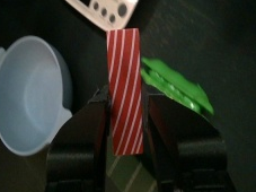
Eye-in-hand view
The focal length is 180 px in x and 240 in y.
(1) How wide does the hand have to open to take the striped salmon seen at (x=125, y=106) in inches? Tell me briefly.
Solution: My estimate is 0.9 in.
